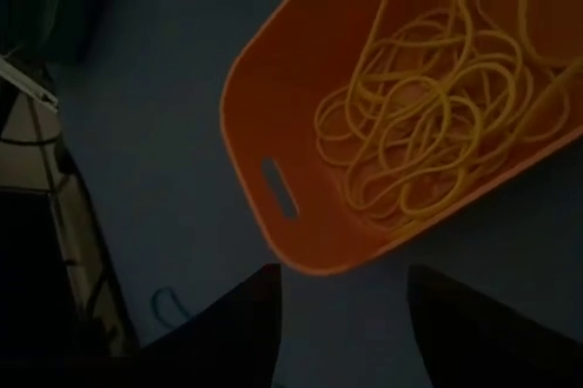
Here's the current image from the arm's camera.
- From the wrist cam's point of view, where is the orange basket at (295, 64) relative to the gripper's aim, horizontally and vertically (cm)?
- 1.9 cm to the left and 5.9 cm up in the end effector's frame.
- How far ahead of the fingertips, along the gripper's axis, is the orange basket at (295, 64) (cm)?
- It's 9.1 cm.
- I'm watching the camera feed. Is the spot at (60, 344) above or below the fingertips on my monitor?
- In the photo, the spot at (60, 344) is below the fingertips.
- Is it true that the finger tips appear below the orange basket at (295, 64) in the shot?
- Yes.
